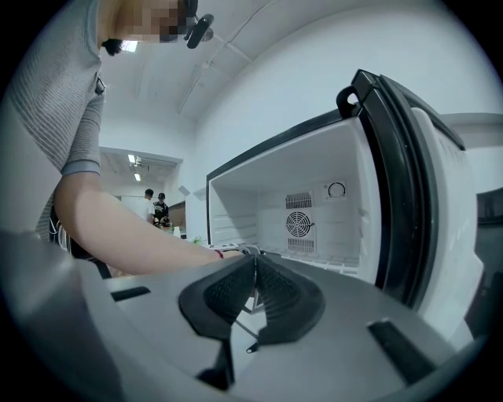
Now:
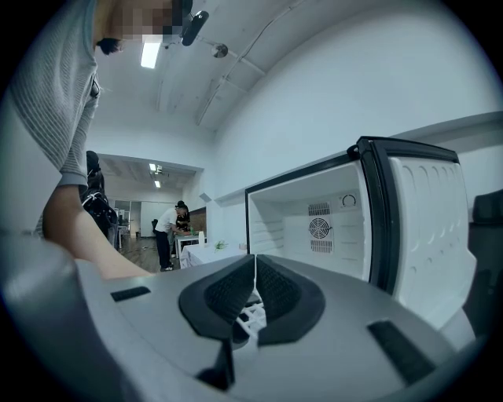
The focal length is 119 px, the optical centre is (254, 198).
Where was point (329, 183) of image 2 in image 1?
[311, 162]
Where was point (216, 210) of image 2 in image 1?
[195, 203]
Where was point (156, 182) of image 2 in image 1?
[135, 175]
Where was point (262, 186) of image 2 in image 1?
[224, 169]
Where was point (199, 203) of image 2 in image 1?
[179, 197]
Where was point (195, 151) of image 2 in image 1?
[174, 140]
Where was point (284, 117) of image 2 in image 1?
[267, 103]
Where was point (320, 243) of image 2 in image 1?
[299, 243]
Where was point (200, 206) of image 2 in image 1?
[179, 200]
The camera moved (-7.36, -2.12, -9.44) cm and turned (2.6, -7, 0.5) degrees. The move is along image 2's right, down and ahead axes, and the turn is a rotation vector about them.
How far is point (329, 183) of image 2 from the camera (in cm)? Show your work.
In image 1: (311, 162)
Lens distortion: too large to triangulate
Depth ~ 30.8 cm
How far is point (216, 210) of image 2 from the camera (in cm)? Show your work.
In image 1: (195, 203)
Lens distortion: small
Corrected for the turn = (195, 203) rotated by (-2.6, 7, -0.5) degrees = (212, 208)
Shift in x = 212 - 216 = -4 px, too small to triangulate
Depth ~ 222.0 cm
